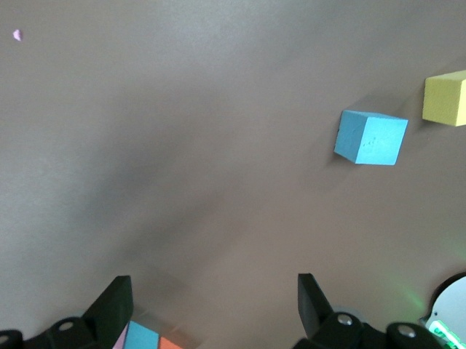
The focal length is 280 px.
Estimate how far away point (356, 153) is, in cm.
36.3
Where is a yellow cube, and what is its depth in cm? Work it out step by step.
Pixel: (445, 98)
Edges: (444, 74), (444, 123)
Apparent size = 123 - 74 = 49 px
Real size ≈ 6.7 cm
Distance = focal length * real size / apparent size = 280 * 6.7 / 49 = 38.3 cm
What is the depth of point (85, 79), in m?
0.328
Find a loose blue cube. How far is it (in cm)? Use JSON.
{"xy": [371, 137], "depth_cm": 35.5}
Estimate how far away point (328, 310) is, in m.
0.115
